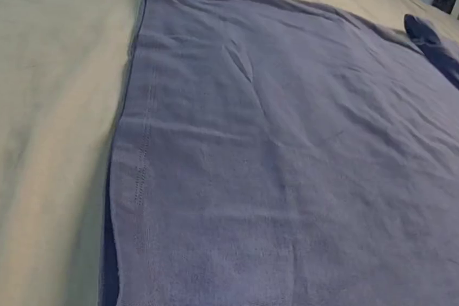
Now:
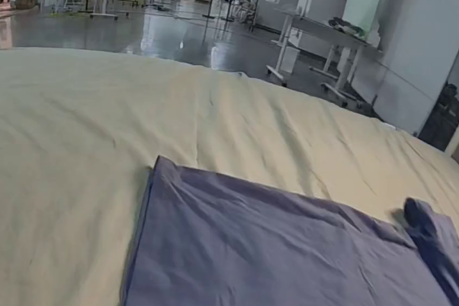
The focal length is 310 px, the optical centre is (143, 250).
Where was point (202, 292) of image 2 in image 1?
[208, 45]
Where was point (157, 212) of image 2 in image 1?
[155, 11]
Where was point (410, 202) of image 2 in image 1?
[410, 18]
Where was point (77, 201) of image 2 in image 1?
[78, 16]
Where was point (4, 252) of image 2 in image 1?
[13, 55]
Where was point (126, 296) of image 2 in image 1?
[134, 52]
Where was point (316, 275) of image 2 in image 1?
[321, 44]
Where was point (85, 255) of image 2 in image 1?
[91, 39]
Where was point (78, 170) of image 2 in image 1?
[75, 2]
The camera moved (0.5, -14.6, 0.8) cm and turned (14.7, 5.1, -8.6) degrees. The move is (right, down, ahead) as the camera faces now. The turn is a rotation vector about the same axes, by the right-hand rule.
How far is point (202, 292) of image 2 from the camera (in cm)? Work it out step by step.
Match in image 1: (208, 45)
Lens distortion: too large to triangulate
Estimated depth: about 27.1 cm
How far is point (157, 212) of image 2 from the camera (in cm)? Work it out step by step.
Match in image 1: (155, 11)
Lens distortion: too large to triangulate
Estimated depth: about 33.3 cm
